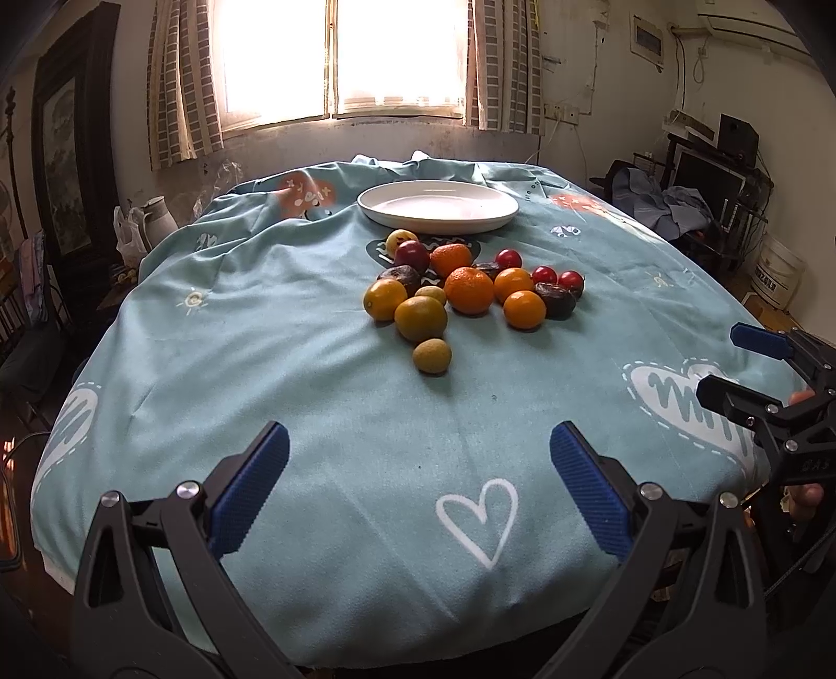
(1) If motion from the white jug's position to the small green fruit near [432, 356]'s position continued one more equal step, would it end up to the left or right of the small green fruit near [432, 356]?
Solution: right
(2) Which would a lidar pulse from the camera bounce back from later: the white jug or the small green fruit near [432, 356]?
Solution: the white jug
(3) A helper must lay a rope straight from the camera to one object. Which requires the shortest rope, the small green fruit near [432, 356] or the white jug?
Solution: the small green fruit
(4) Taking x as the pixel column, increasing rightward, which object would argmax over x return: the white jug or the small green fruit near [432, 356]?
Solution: the small green fruit
